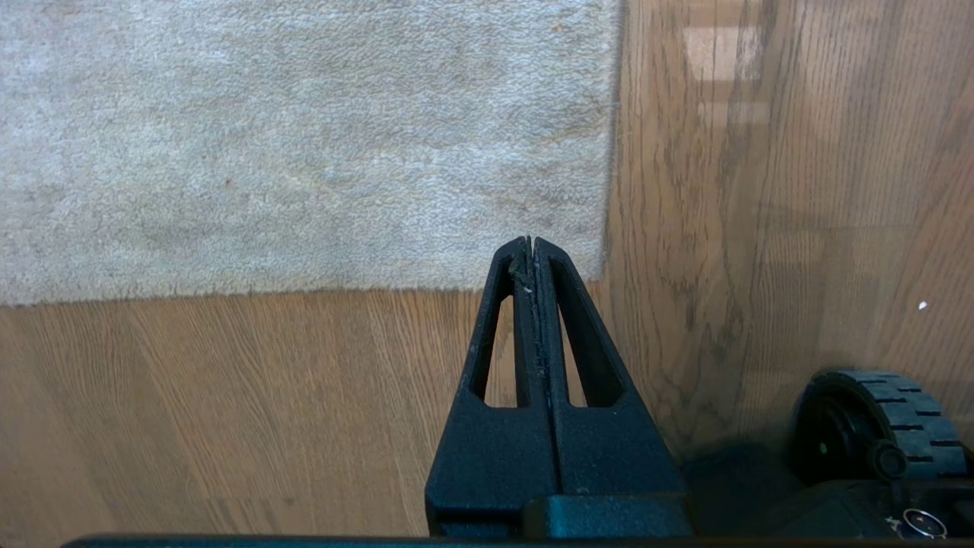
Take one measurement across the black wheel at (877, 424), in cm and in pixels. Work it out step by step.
True size ≈ 13.5 cm
Edge pixels: (795, 428), (949, 422)
Size in the image = √((949 − 795)² + (428 − 422)²) = 154 px
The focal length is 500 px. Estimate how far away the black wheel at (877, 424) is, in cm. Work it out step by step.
Distance from the camera = focal length × true size / size in the image = 500 × 13.5 / 154 = 43.8 cm
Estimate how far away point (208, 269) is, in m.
0.48
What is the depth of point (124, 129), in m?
0.43
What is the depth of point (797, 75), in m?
0.40
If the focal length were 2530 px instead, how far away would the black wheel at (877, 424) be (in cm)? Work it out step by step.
Distance from the camera = focal length × true size / size in the image = 2530 × 13.5 / 154 = 221.8 cm
